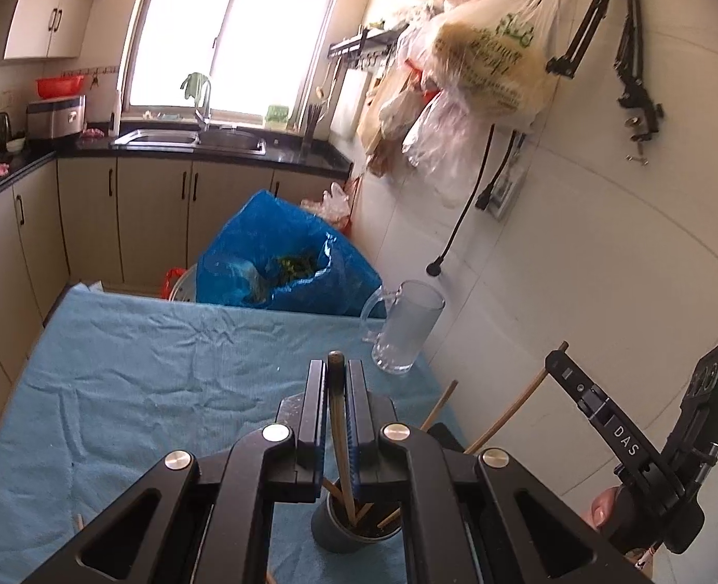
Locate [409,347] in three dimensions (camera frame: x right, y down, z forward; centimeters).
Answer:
(8.7, 9.5, 53.8)

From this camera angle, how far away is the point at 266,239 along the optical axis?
0.78 meters

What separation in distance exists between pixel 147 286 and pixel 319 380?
1.71 m

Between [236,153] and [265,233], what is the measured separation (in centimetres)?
71.8

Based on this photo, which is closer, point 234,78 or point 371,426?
point 371,426

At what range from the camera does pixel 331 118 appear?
1.63m

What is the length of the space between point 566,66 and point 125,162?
154.6 centimetres

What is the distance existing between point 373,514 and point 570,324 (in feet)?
1.32

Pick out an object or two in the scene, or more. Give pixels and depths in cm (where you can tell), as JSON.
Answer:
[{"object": "glass mug", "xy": [406, 329]}, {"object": "holder cup", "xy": [339, 536], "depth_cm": 23.6}, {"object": "dark-tipped chopstick", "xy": [337, 407]}]

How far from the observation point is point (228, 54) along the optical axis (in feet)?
4.49

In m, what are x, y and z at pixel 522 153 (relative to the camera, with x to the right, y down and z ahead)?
(0.326, -0.270, 0.528)

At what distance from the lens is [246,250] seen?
2.472ft

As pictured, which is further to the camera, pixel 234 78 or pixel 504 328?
pixel 234 78

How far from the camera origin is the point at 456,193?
2.151 feet

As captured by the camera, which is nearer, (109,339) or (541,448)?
(109,339)

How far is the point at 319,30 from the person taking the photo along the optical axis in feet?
4.62

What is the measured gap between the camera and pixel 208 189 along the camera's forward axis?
125.4 centimetres

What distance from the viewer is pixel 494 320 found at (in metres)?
0.60
